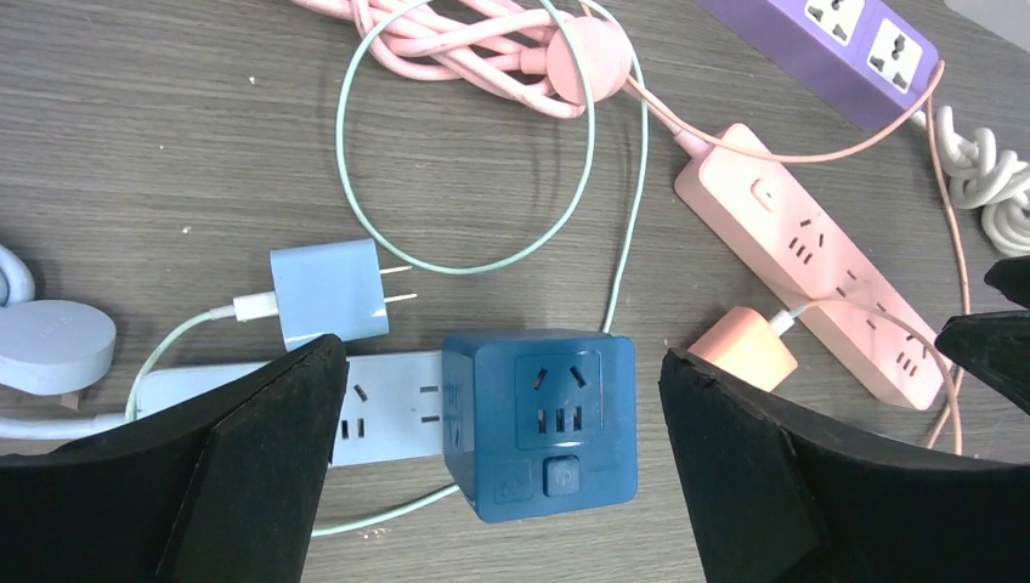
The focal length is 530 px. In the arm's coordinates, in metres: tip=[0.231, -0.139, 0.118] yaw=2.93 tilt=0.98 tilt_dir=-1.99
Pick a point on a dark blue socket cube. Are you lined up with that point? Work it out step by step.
Dark blue socket cube: pixel (538, 383)
Where the gripper would land if lowered vertically: (485, 354)
Gap right in the picture ≈ 0.018 m
Gap up in the picture ≈ -0.009 m
Picture right, in the arm's axes = (cos(yaw), sin(yaw)) = (cos(2.93), sin(2.93)) = (-0.978, 0.210)
Picture up, in the arm's axes = (-sin(yaw), cos(yaw)) = (-0.210, -0.978)
Move = gap right × picture right + gap up × picture up = 0.018 × (-0.978, 0.210) + (-0.009) × (-0.210, -0.978) = (-0.016, 0.013) m
Target = tip + move = (0.231, -0.139) + (-0.016, 0.013) = (0.215, -0.126) m
Length of the move = √((-0.016)² + 0.013²) = 0.021 m
Lined up (within 0.02 m)? 0.021 ≥ 0.02, so no
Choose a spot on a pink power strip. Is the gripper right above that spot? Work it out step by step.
Pink power strip: pixel (739, 188)
Where the gripper would land if lowered vertically: (485, 354)
Gap right in the picture ≈ 0.150 m
Gap up in the picture ≈ 0.083 m
Picture right, in the arm's axes = (cos(yaw), sin(yaw)) = (cos(2.93), sin(2.93)) = (-0.978, 0.210)
Picture up, in the arm's axes = (-sin(yaw), cos(yaw)) = (-0.210, -0.978)
Move = gap right × picture right + gap up × picture up = 0.150 × (-0.978, 0.210) + 0.083 × (-0.210, -0.978) = (-0.164, -0.050) m
Target = tip + move = (0.231, -0.139) + (-0.164, -0.050) = (0.067, -0.189) m
Length of the move = √((-0.164)² + (-0.050)²) = 0.171 m
Lined up (within 0.02 m)? 0.171 ≥ 0.02, so no
